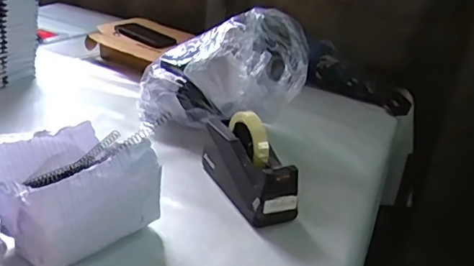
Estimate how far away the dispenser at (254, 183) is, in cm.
77.7
